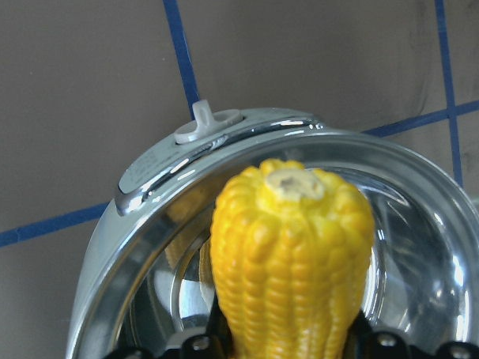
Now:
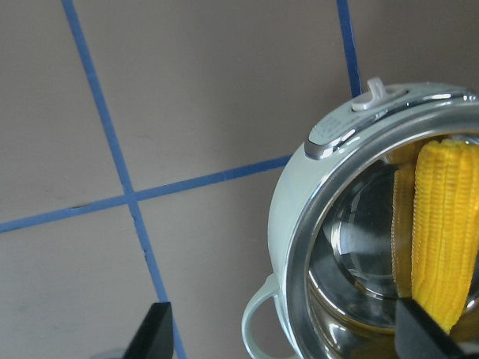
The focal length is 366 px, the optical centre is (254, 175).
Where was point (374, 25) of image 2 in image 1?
[212, 40]
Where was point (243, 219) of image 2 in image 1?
[61, 287]
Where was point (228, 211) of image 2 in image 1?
[37, 280]
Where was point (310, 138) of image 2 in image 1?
[120, 183]
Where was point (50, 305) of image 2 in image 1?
out of view
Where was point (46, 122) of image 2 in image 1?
out of view
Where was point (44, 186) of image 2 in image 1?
out of view
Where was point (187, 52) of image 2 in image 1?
out of view
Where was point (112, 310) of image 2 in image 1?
out of view
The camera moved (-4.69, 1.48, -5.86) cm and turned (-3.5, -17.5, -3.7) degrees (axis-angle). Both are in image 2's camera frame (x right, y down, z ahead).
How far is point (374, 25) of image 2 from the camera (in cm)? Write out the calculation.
In image 1: (212, 40)
Lens distortion: small
Corrected for the turn = (212, 40) rotated by (3.5, 17.5, 3.7) degrees = (335, 13)
Shift in x = 335 − 374 = -39 px
Pixels from centre = 335 − 254 = 81 px
Depth = (focal length × move right − pixels from centre × move ahead) / shift = (366 × (-4.69) − 81 × (-5.86)) / (-39) = (-1716.54 − (-474.66)) / (-39) = -1241.88 / (-39) = 31.8 cm
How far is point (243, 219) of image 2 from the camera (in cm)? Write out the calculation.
In image 1: (61, 287)
Lens distortion: small
Corrected for the turn = (61, 287) rotated by (3.5, 17.5, 3.7) degrees = (184, 245)
Shift in x = 184 − 243 = -59 px
Pixels from centre = 184 − 254 = -70 px
Depth = (focal length × move right − pixels from centre × move ahead) / shift = (366 × (-4.69) − (-70) × (-5.86)) / (-59) = (-1716.54 − 410.2) / (-59) = -2126.74 / (-59) = 36.0 cm
